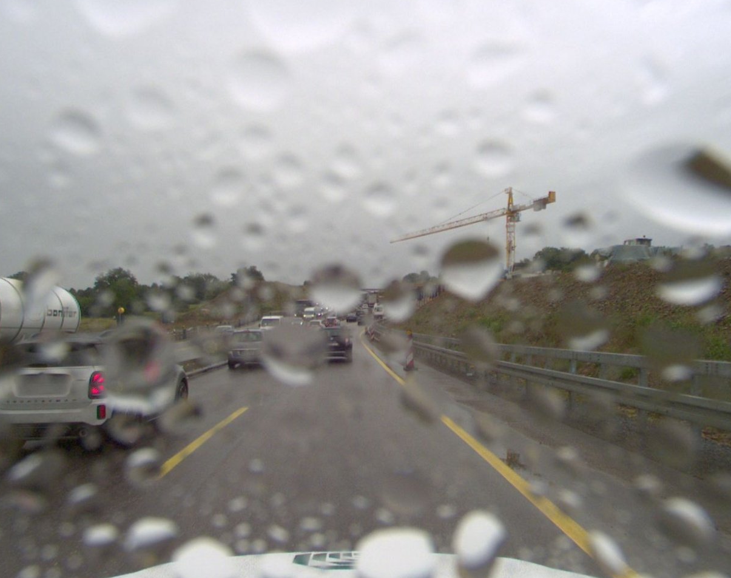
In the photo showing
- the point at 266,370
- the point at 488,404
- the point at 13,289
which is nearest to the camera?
the point at 488,404

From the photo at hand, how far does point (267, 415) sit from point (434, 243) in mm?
13183

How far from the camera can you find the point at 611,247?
40717 millimetres

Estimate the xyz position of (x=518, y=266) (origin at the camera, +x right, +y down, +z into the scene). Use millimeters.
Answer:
(15979, -2203, 63715)

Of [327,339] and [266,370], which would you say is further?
[327,339]

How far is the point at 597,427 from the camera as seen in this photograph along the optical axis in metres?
9.36

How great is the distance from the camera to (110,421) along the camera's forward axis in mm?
6750

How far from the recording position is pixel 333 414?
10550 mm

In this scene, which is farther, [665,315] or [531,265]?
[531,265]

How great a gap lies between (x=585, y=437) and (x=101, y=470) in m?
6.41

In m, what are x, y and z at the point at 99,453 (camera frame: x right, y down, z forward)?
(-3.11, 1.88, 6.55)

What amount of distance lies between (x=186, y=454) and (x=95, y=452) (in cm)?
112

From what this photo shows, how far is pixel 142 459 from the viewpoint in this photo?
6.78 metres

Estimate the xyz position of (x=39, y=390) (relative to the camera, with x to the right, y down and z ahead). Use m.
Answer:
(-3.75, 1.15, 6.45)

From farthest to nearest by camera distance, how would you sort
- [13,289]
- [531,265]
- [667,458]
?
[531,265] → [13,289] → [667,458]

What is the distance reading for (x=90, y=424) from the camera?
21.6 ft

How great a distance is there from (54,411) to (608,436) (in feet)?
24.0

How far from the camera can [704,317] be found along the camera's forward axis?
61.5 feet

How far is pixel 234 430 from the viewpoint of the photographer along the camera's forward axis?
8882 mm

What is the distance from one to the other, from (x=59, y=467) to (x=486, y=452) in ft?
16.5

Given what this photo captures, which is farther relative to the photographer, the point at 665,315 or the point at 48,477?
the point at 665,315

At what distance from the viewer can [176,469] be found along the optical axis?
648 cm

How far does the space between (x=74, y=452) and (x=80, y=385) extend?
0.77 meters
